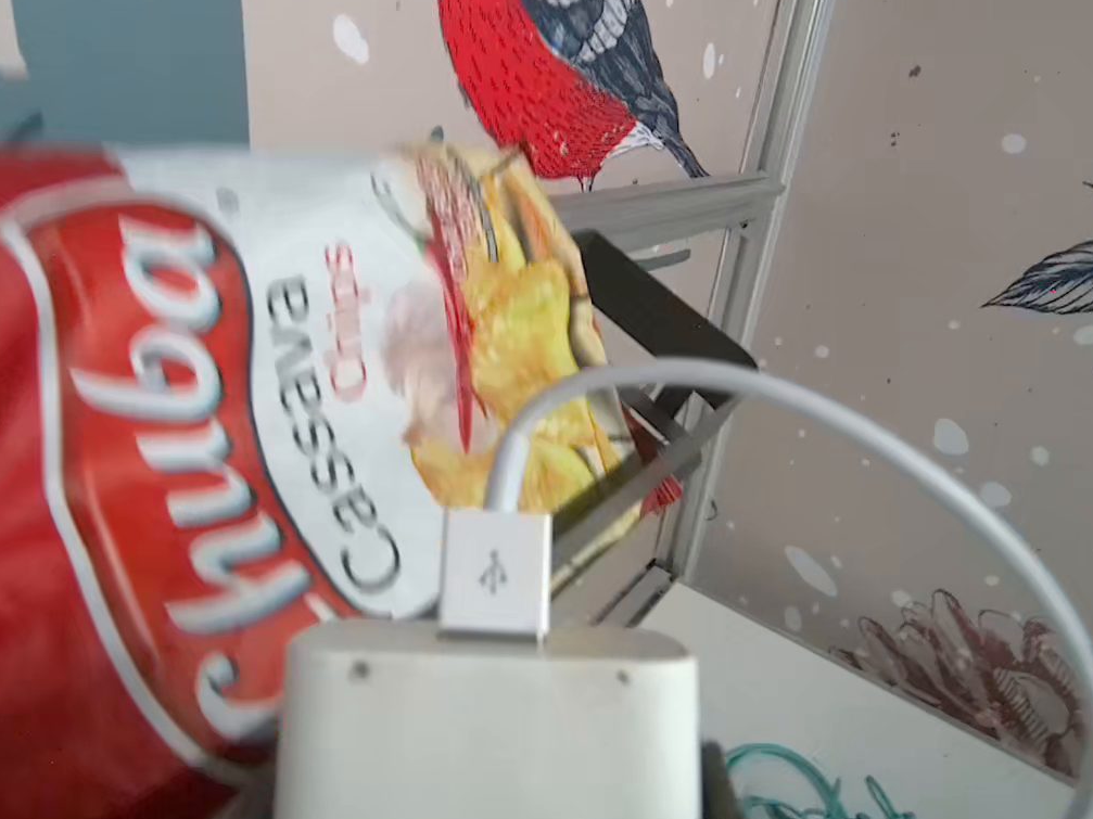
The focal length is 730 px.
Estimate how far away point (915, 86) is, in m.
0.64
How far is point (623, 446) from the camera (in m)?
0.28
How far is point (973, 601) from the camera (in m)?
0.72
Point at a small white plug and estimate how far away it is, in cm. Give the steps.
Position in the image: (494, 566)
Edge pixels: (443, 570), (549, 578)
Apparent size = √((549 - 443)² + (578 - 570)²) = 106 px
Actual size ≈ 1.2 cm
Distance from the camera = focal length × actual size / apparent size = 730 × 1.2 / 106 = 8.3 cm
